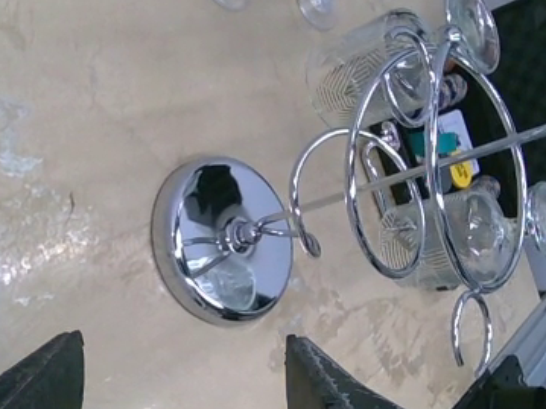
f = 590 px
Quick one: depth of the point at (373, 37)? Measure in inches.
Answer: About 15.9in
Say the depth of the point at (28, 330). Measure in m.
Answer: About 0.377m
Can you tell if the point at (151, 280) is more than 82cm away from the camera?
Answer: No
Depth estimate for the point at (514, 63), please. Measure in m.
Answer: About 0.841m
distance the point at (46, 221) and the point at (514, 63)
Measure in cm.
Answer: About 68.0cm
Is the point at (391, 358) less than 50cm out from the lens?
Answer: No
